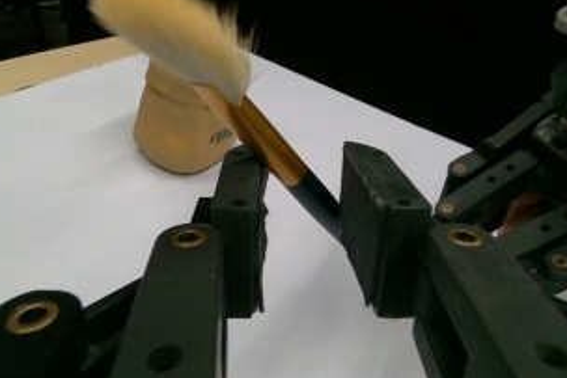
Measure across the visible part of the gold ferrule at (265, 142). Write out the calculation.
True span ≈ 3.3 cm
Opposite edges: (217, 89), (301, 182)
Span in the image = sqrt((301 - 217)^2 + (182 - 89)^2) = 125 px
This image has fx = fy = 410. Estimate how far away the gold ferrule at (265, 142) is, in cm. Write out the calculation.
Depth = focal length * true span / span in the image = 410 * 3.3 / 125 = 10.8 cm
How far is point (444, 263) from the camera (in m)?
0.068
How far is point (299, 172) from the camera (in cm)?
11.1
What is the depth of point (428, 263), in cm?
7.6
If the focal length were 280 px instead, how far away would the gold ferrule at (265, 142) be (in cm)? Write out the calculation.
Depth = focal length * true span / span in the image = 280 * 3.3 / 125 = 7.4 cm
